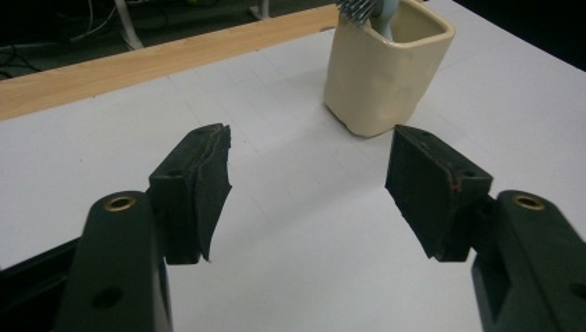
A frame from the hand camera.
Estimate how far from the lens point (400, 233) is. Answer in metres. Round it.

0.25

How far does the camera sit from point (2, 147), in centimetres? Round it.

27

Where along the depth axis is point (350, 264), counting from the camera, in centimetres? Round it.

23

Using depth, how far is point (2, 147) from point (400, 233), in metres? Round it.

0.36

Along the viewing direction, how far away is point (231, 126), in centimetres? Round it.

31

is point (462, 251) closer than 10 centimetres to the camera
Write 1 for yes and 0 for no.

1

